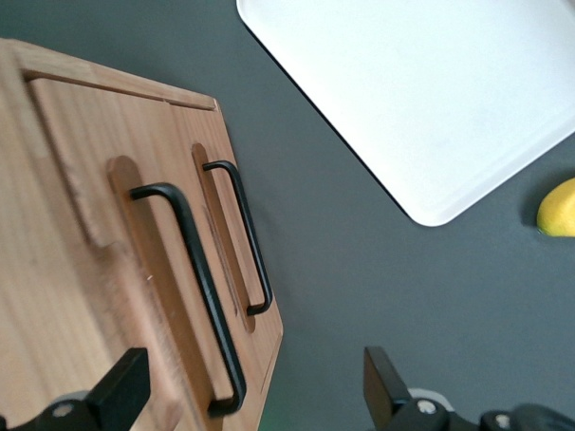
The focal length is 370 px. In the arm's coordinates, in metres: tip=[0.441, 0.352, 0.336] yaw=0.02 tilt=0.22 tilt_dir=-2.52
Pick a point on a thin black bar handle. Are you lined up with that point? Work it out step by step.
Thin black bar handle: at (221, 407)
Where the gripper would land: (316, 203)
Error right in the image ≈ -0.044 m
Error up in the image ≈ -0.094 m
Image right, in the arm's axes = (cos(yaw), sin(yaw)) = (cos(0.02), sin(0.02)) = (1.000, 0.020)
Image up, in the arm's axes = (-sin(yaw), cos(yaw)) = (-0.020, 1.000)
Move = error right · image right + error up · image up = -0.044 · (1.000, 0.020) + (-0.094) · (-0.020, 1.000) = (-0.042, -0.095) m
New position = tip + move = (0.441, 0.352) + (-0.042, -0.095) = (0.399, 0.257) m
Distance to move = √((-0.042)² + (-0.095)²) = 0.104 m
Lined up (within 0.02 m)? 0.104 ≥ 0.02, so no
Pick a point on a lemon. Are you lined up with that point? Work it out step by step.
Lemon: at (557, 208)
Where the gripper would land: (316, 203)
Error right in the image ≈ 0.270 m
Error up in the image ≈ 0.005 m
Image right, in the arm's axes = (cos(yaw), sin(yaw)) = (cos(0.02), sin(0.02)) = (1.000, 0.020)
Image up, in the arm's axes = (-sin(yaw), cos(yaw)) = (-0.020, 1.000)
Move = error right · image right + error up · image up = 0.270 · (1.000, 0.020) + 0.005 · (-0.020, 1.000) = (0.270, 0.010) m
New position = tip + move = (0.441, 0.352) + (0.270, 0.010) = (0.711, 0.362) m
Distance to move = √(0.270² + 0.010²) = 0.270 m
Lined up (within 0.02 m)? 0.270 ≥ 0.02, so no
